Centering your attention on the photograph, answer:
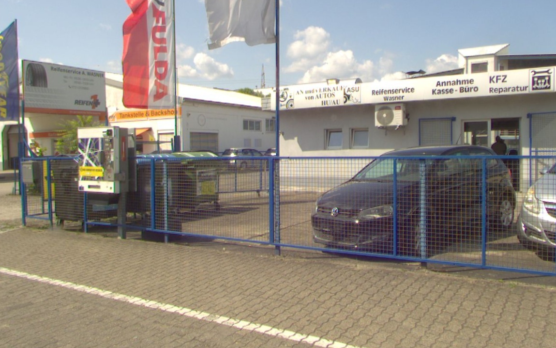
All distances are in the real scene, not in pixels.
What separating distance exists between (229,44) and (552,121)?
34.0ft

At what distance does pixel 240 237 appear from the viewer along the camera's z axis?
819cm

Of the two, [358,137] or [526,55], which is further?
[526,55]

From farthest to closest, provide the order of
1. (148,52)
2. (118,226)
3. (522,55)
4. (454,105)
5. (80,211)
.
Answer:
(522,55)
(454,105)
(148,52)
(118,226)
(80,211)

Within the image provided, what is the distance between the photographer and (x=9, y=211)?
1230 cm

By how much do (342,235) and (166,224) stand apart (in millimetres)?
2821

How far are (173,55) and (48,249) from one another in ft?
23.9

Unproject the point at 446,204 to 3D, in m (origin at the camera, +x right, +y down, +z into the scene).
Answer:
(1.82, 0.31, 5.08)

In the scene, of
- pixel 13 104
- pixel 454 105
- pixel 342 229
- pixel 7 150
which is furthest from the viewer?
pixel 7 150

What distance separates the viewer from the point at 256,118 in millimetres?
36776

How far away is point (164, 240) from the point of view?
26.0 feet

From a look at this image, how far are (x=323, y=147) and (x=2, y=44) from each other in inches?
480

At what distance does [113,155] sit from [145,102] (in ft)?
19.1

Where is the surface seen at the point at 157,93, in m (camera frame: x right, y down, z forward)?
(-3.26, -2.12, 13.02)

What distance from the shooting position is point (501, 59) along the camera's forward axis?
2795 inches

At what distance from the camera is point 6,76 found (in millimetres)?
17533

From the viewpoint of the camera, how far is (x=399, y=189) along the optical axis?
545cm

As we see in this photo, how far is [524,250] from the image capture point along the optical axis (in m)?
6.33

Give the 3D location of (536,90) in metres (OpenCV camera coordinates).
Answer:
(6.75, -2.09, 12.10)

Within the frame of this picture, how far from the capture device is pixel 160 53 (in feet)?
42.4

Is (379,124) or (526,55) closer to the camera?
(379,124)

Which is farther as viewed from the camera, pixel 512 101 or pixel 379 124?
pixel 379 124

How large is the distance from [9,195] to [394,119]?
13.4 meters
